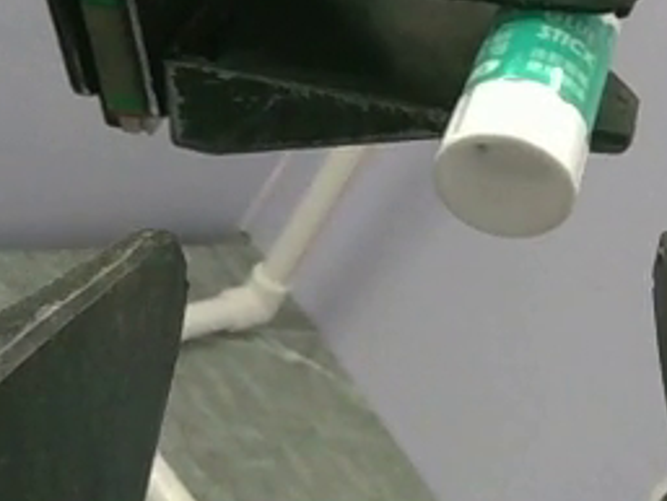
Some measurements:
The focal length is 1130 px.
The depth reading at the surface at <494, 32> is 162 millimeters.
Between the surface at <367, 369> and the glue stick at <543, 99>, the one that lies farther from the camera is the surface at <367, 369>.
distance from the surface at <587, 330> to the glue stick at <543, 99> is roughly 671 millimeters
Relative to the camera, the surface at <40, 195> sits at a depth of 902 millimeters.
